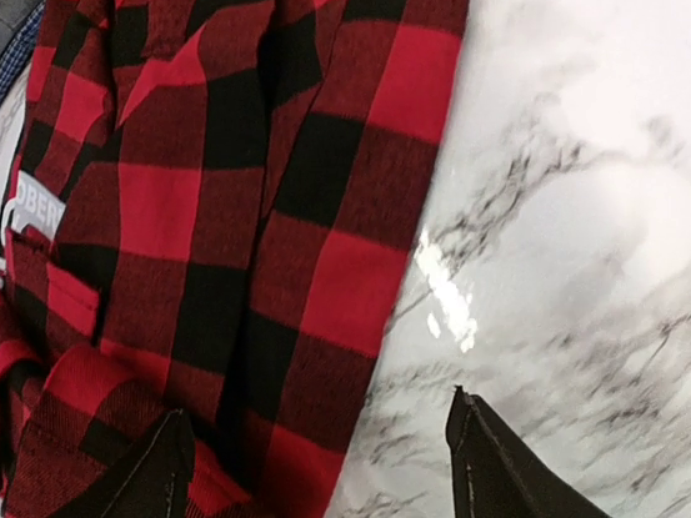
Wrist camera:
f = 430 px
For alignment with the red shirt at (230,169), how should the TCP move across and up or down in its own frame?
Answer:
3.0 centimeters left, 3.1 centimeters up
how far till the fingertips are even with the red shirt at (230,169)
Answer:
9.5 centimeters
